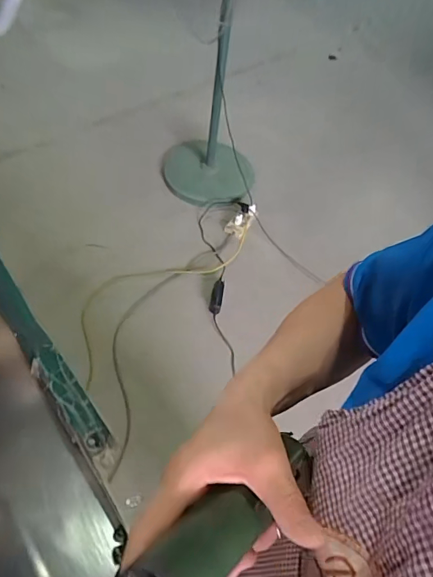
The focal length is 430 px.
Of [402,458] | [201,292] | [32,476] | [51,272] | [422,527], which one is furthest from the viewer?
[51,272]

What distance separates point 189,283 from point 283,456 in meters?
1.384

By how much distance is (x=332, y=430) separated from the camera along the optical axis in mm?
298

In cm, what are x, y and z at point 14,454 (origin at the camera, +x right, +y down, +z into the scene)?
(-42.1, 34.8, 89.2)

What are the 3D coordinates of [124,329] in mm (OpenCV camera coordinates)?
(-326, 144, 1518)

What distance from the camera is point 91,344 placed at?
1.529 meters

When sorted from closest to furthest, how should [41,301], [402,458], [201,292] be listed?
[402,458] < [41,301] < [201,292]

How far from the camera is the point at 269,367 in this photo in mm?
346

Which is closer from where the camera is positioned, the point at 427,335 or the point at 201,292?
the point at 427,335

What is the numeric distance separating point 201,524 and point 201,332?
1.362 m

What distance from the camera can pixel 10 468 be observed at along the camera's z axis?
0.874 m

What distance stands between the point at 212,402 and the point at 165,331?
1.013ft

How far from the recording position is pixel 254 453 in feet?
0.875

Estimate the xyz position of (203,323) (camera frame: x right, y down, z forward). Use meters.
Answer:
(-0.048, 0.129, 1.595)

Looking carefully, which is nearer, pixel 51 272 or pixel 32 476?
pixel 32 476

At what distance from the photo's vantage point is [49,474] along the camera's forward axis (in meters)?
0.904

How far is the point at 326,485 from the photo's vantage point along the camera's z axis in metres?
0.283

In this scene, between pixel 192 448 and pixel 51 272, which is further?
pixel 51 272

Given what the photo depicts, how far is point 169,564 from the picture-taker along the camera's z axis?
209 mm

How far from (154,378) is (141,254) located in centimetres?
52.9

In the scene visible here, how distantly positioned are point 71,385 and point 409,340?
18.20 inches

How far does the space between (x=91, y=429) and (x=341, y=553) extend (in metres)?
0.366

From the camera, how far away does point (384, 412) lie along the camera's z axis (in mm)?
262
